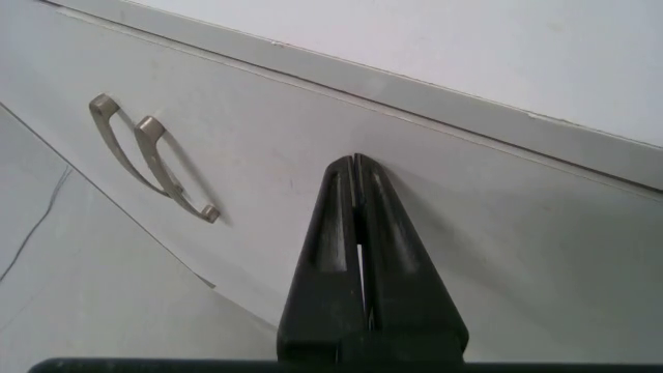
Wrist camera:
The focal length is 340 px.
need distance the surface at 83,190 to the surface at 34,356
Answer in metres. 0.498
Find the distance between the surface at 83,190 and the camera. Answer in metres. 1.130
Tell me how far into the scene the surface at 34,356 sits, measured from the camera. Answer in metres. 0.906
